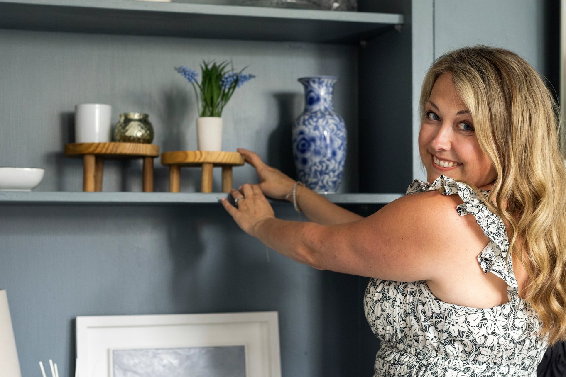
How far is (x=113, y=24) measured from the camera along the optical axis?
192 cm

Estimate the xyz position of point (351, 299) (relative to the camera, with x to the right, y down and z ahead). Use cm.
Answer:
(19, 31, 216)

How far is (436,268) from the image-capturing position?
1.31 m

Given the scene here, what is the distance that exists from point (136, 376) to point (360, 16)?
1.07 m

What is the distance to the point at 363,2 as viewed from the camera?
2139 mm

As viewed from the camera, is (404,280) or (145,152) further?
(145,152)

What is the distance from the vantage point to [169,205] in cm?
203

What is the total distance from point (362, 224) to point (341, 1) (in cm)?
85

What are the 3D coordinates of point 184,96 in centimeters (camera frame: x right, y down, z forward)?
(-26, -25, 208)

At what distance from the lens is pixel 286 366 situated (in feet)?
6.91

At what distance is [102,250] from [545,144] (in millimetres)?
1173

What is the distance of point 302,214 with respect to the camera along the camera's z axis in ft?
6.76

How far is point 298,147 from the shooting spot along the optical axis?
195cm

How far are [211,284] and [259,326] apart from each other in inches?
6.8

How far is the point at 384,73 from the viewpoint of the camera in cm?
201

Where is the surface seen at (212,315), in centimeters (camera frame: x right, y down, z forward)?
(-19, 34, 204)

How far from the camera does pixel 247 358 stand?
205cm

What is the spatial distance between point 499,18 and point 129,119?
3.13 feet

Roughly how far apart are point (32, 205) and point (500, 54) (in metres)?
1.21

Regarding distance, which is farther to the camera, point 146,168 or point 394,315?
point 146,168

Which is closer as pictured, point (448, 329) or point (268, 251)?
point (448, 329)
